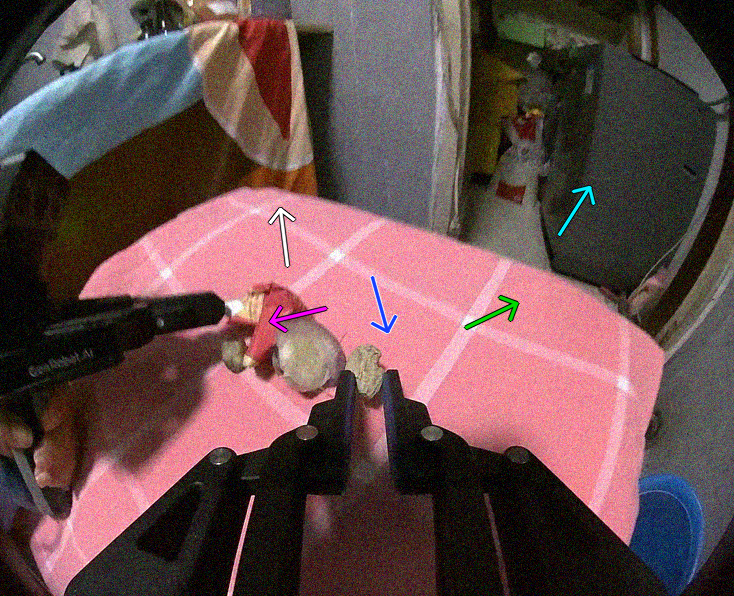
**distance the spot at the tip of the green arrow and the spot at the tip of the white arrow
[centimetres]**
21.6 centimeters.

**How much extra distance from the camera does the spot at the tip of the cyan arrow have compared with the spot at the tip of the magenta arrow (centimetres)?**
44.4 centimeters.

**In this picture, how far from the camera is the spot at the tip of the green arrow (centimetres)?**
16.6 centimeters.

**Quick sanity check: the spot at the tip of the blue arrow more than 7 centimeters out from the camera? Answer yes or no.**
Yes.

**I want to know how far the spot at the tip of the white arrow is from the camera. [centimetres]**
24.8 centimeters.

